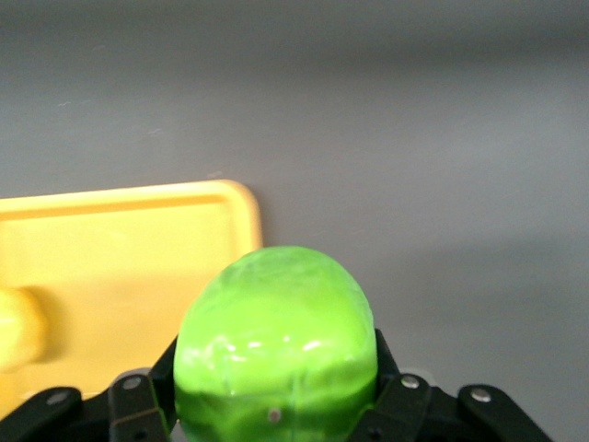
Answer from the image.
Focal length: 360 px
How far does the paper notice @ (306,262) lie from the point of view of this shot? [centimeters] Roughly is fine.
I can't tell, because I don't see any paper notice.

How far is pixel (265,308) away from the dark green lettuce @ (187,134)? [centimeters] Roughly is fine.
This photo doesn't show any dark green lettuce.

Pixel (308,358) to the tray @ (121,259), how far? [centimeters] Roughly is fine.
about 37 cm

